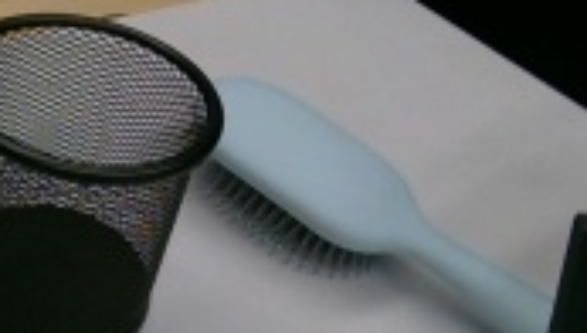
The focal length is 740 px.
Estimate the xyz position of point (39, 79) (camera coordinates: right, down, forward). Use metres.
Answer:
(-0.094, -0.033, 0.264)

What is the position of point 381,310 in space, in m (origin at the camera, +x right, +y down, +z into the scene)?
(0.039, 0.066, 0.348)

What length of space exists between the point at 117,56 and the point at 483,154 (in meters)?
0.288

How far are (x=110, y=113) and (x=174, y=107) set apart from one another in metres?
0.032

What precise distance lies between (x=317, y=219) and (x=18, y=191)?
0.151m

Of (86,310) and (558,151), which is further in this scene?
(558,151)

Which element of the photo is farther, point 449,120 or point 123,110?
point 449,120

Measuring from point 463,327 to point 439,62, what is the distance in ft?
0.874

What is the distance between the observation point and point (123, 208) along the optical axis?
21.6cm

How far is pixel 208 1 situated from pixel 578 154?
268mm

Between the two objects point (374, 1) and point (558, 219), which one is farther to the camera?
point (374, 1)

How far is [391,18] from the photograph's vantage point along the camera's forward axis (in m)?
0.612

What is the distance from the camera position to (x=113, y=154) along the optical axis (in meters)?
0.290

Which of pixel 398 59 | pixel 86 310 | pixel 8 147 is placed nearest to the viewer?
pixel 8 147

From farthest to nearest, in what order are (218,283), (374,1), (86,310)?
1. (374,1)
2. (218,283)
3. (86,310)

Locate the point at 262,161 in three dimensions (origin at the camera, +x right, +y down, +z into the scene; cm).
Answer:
(-1.5, -0.2, 33.3)

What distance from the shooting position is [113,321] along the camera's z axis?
259 mm

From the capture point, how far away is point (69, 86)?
0.273m

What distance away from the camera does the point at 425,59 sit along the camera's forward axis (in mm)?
574

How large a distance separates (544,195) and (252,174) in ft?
0.724

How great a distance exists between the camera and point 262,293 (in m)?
0.327

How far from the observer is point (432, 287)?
14.73 inches

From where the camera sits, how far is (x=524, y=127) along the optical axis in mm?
540
